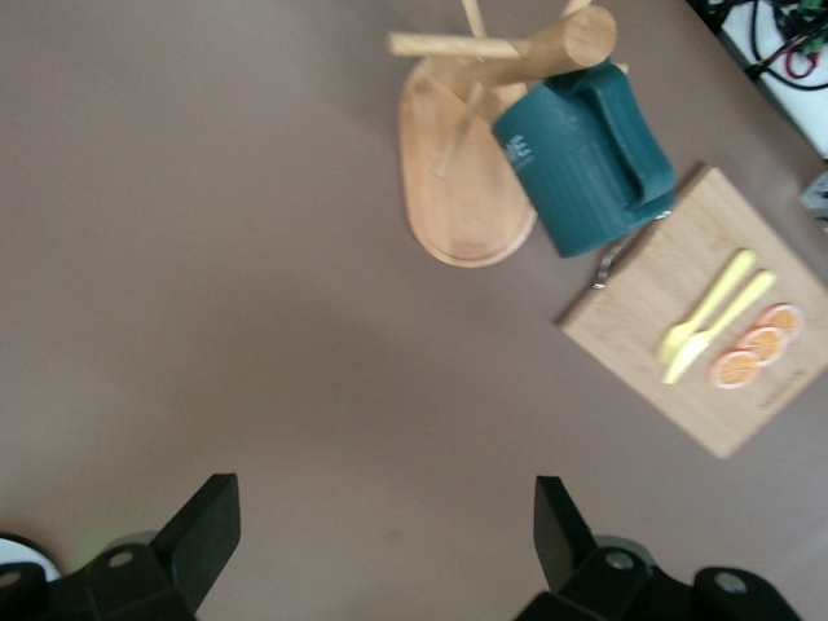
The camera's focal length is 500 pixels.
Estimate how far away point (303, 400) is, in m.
0.591
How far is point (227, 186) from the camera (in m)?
0.496
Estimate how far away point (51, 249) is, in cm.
49.6
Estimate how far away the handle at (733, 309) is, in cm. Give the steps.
True span ≈ 10.1 cm
Edges: (708, 335), (772, 271)
Span in the image = √((772 − 708)² + (335 − 271)²) = 91 px
Distance from the camera = focal length × true span / span in the image = 500 × 10.1 / 91 = 55.5 cm
